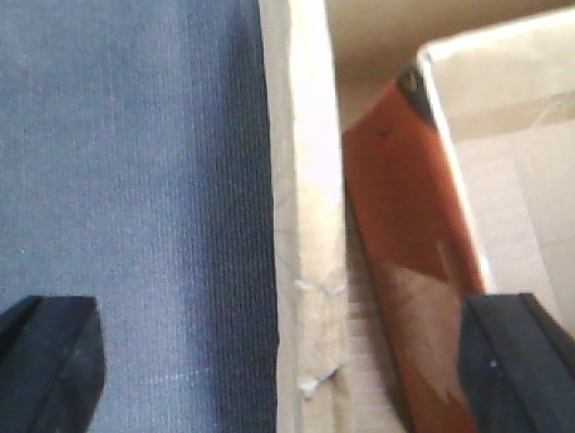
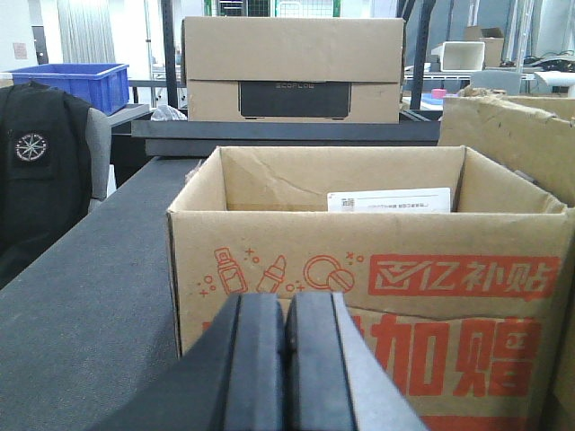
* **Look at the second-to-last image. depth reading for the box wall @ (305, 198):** 11.8 centimetres
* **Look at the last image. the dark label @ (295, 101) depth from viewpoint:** 102.7 centimetres
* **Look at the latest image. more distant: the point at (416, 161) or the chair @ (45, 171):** the chair @ (45, 171)
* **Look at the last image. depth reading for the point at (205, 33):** 97.5 centimetres
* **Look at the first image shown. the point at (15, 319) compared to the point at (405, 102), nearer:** the point at (15, 319)
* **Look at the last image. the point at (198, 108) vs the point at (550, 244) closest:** the point at (550, 244)
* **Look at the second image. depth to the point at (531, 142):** 28.7 centimetres
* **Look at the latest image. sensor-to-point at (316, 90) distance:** 103.6 centimetres
